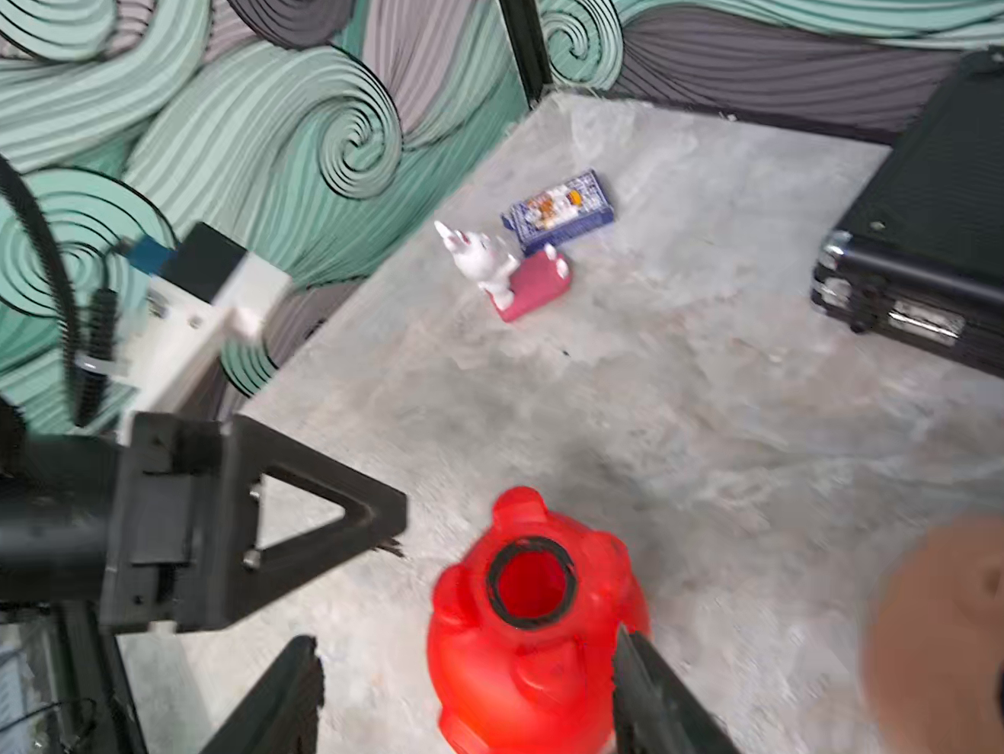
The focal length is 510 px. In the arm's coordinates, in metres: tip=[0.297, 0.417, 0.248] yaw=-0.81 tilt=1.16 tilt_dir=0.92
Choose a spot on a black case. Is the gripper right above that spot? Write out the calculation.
Black case: pixel (996, 255)
Going straight down, the gripper lands at: (591, 744)
Error right in the picture: about 0.250 m
Error up in the picture: about 0.202 m
Picture right, in the arm's axes = (cos(yaw), sin(yaw)) = (cos(-0.81), sin(-0.81)) = (0.689, -0.724)
Picture up, in the arm's axes = (-sin(yaw), cos(yaw)) = (0.724, 0.689)
Move = error right * picture right + error up * picture up = 0.250 * (0.689, -0.724) + 0.202 * (0.724, 0.689) = (0.318, -0.042) m
Goal = tip + move = (0.297, 0.417) + (0.318, -0.042) = (0.615, 0.375) m
Length of the move = sqrt(0.318^2 + (-0.042)^2) = 0.321 m
Lined up (within 0.02 m)? 0.321 >= 0.02, so no
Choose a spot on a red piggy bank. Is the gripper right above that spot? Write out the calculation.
Red piggy bank: pixel (534, 601)
Going straight down, the gripper lands at: (591, 744)
Error right in the picture: about -0.017 m
Error up in the picture: about 0.052 m
Picture right, in the arm's axes = (cos(yaw), sin(yaw)) = (cos(-0.81), sin(-0.81)) = (0.689, -0.724)
Picture up, in the arm's axes = (-sin(yaw), cos(yaw)) = (0.724, 0.689)
Move = error right * picture right + error up * picture up = -0.017 * (0.689, -0.724) + 0.052 * (0.724, 0.689) = (0.026, 0.048) m
Goal = tip + move = (0.297, 0.417) + (0.026, 0.048) = (0.323, 0.465) m
Length of the move = sqrt(0.026^2 + 0.048^2) = 0.055 m
Lined up (within 0.02 m)? 0.055 >= 0.02, so no
